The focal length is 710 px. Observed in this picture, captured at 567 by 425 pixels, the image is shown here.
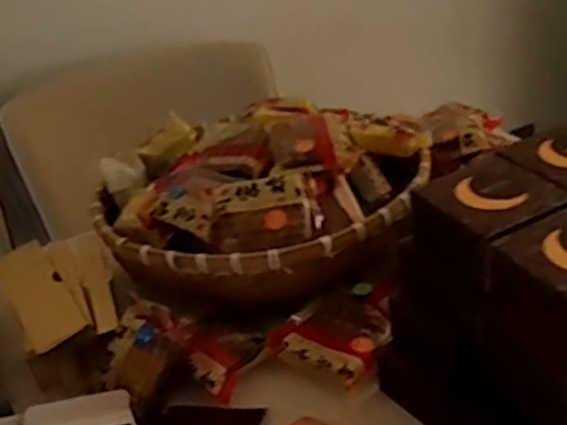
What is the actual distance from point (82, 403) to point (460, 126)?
0.527m

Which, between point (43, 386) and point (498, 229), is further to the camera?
point (43, 386)

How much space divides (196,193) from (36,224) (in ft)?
1.803

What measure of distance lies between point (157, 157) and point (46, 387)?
0.919 feet

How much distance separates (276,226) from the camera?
64.0 cm

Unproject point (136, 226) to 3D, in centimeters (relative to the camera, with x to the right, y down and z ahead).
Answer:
(-14.2, 1.4, 70.0)

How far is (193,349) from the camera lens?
0.619 metres

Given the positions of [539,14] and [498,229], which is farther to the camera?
[539,14]

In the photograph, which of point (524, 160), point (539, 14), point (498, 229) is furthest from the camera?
point (539, 14)

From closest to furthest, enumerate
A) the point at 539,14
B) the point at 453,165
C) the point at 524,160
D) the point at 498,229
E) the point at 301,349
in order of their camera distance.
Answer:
the point at 498,229, the point at 524,160, the point at 301,349, the point at 453,165, the point at 539,14

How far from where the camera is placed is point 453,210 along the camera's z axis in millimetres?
489

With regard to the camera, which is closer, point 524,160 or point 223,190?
point 524,160

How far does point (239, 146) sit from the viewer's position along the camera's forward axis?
731 mm

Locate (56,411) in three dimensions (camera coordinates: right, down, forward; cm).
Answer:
(-18.1, 15.8, 57.7)

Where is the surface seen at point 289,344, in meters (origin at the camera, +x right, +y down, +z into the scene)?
(0.005, 0.117, 0.625)

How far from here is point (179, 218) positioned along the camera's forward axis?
2.202 feet

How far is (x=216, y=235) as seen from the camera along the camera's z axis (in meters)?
0.657

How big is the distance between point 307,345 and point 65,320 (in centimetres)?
21.5

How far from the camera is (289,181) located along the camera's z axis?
0.657 m

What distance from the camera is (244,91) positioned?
1187 mm

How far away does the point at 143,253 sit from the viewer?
2.154ft

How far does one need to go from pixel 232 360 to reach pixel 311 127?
0.780 feet

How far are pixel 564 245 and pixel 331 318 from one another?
0.262m
